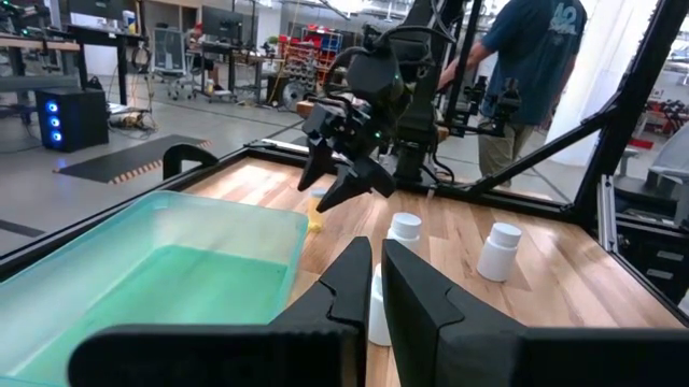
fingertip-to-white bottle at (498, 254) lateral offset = 18.7cm right.
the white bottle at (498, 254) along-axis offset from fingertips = 30.6cm.
